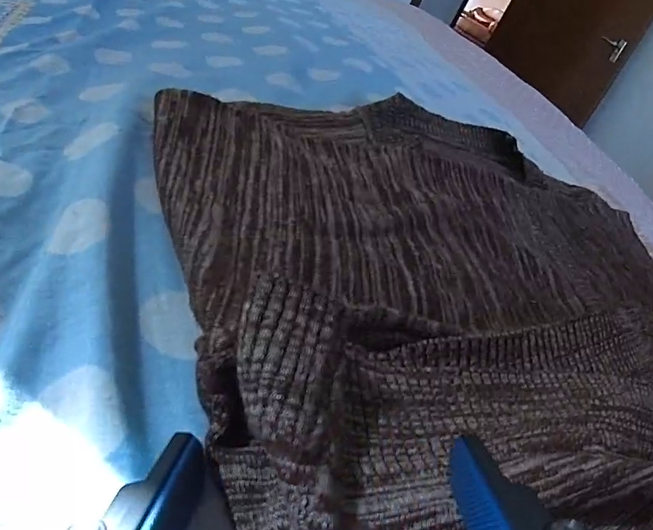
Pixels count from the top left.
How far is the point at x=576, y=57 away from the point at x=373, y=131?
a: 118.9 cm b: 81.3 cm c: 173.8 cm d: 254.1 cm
d

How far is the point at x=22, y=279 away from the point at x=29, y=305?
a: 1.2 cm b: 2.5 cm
a

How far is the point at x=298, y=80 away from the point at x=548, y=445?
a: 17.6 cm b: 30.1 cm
b

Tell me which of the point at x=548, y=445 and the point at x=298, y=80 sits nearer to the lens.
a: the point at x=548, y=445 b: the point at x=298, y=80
a

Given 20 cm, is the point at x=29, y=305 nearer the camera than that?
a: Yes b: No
a

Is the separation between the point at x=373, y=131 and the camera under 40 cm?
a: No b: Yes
b

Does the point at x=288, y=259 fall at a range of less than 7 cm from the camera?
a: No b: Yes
a

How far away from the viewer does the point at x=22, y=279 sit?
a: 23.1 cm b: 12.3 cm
b

